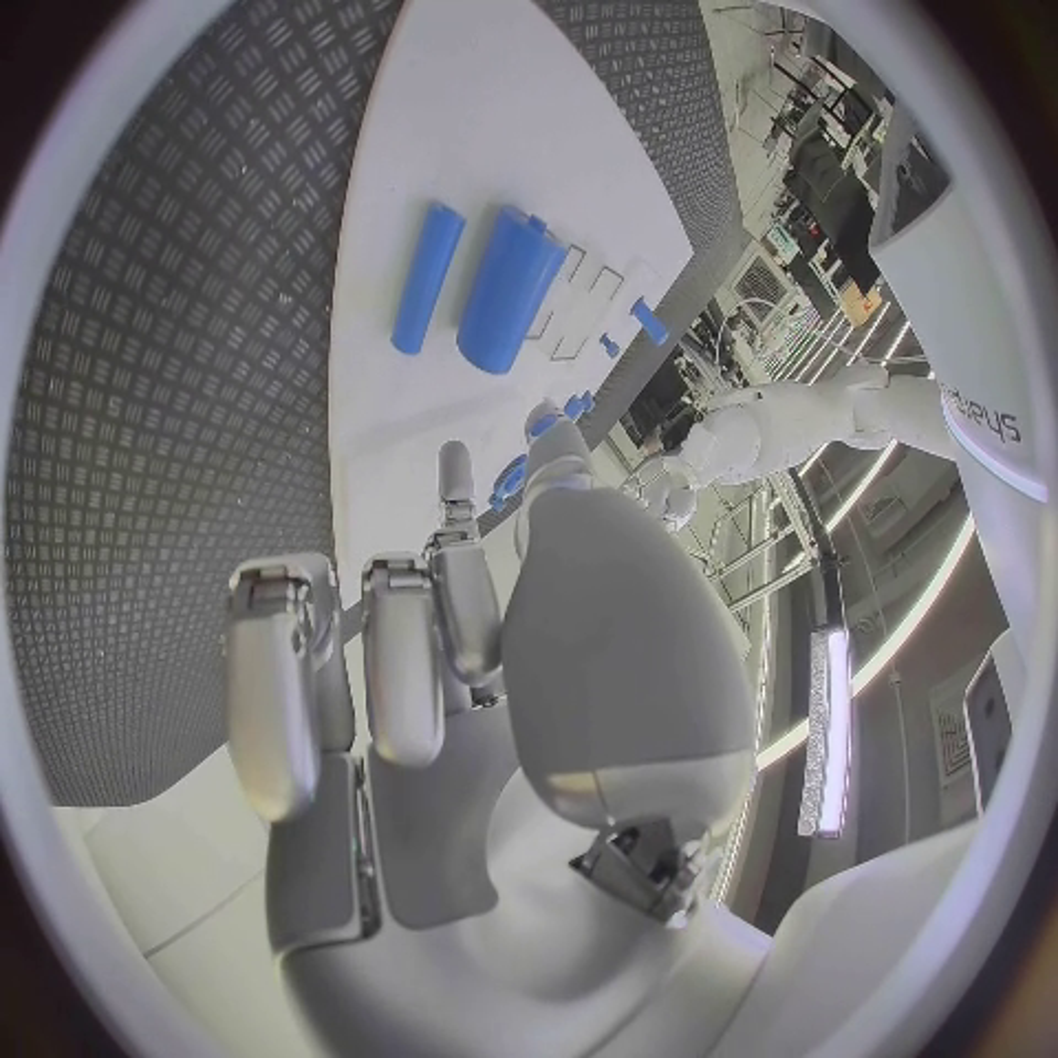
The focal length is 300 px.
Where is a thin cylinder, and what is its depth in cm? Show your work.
Pixel: (430, 276)
Endpoints: (400, 352), (448, 208)
Span in pixels = √((448 − 400)² + (352 − 208)²) = 152 px
Physical span ≈ 5.1 cm
Depth = focal length × physical span ÷ span in pixels = 300 × 5.1 ÷ 152 = 10.1 cm
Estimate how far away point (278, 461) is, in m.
0.12
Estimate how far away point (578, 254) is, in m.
0.16
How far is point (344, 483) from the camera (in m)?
0.17
